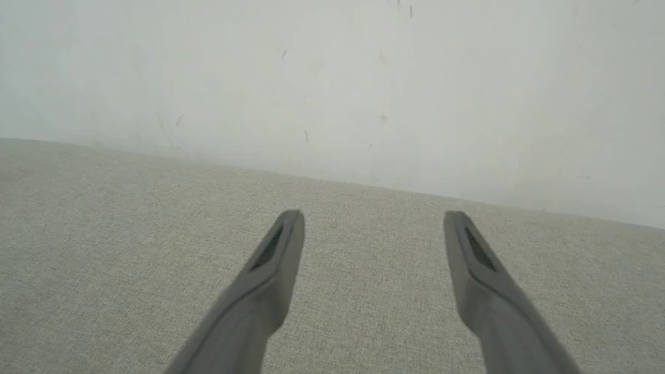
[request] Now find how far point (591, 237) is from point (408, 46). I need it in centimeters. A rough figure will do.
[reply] 33
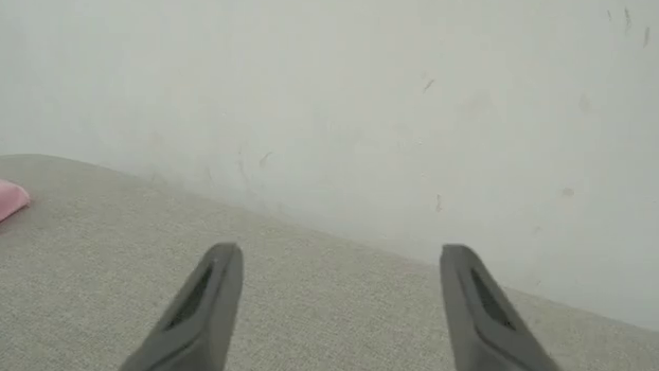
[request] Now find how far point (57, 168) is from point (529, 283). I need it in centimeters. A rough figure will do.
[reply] 55
